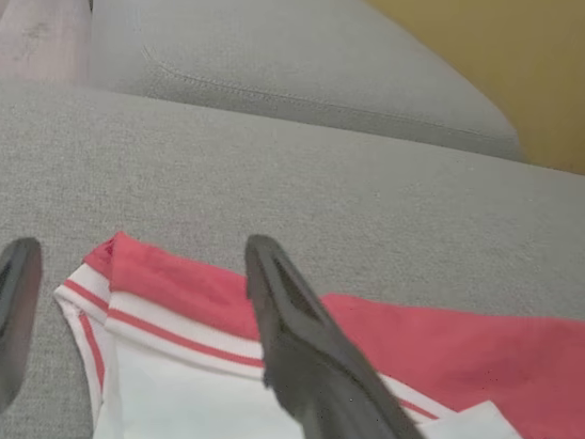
the surface at (251,50) distance to camera: 65 cm.
the surface at (309,189)-the surface at (570,44) closer to camera: The surface at (309,189).
farther-by the surface at (546,85) vs the surface at (67,375): 67 cm.
